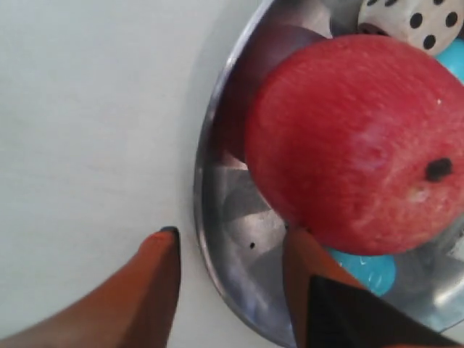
Q: Which way is the red ball from the hand, and how far along each of the hand's axes?
[A] 3.5 centimeters to the right, 4.0 centimeters up, 0.1 centimeters forward
[B] 3.5 centimeters to the left, 4.0 centimeters down, 0.1 centimeters forward
[C] 3.5 centimeters to the right, 4.0 centimeters down, 0.1 centimeters forward
[D] 3.5 centimeters to the left, 4.0 centimeters up, 0.1 centimeters forward
A: [A]
